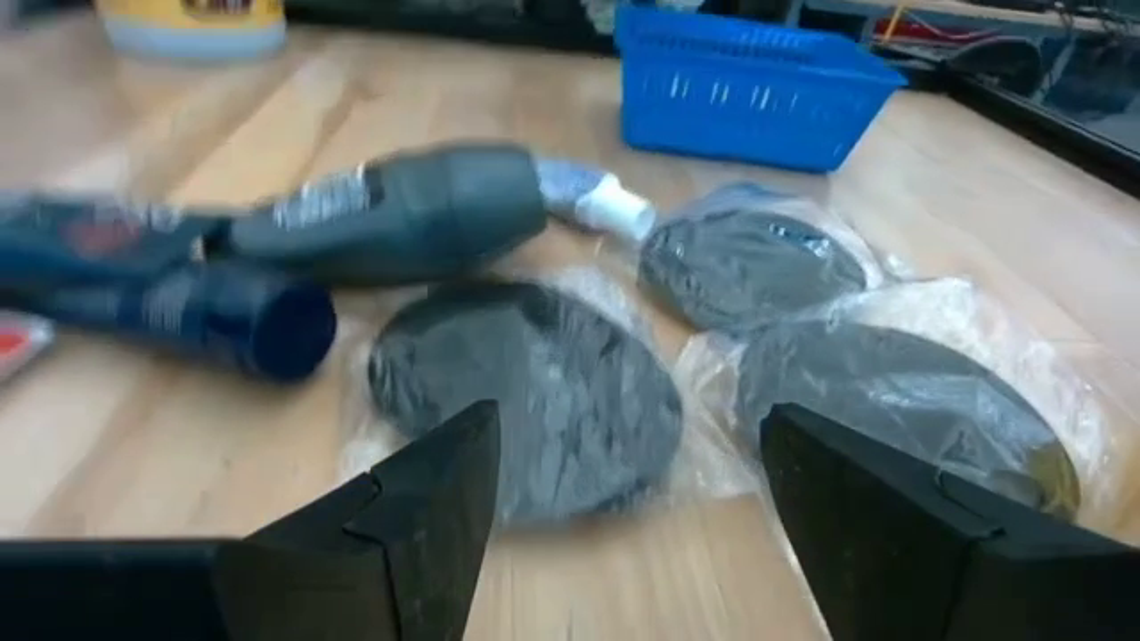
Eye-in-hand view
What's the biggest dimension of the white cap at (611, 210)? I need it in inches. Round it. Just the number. 1
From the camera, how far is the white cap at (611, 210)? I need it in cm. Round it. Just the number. 24
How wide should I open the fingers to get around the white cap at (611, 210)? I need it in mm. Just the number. 19
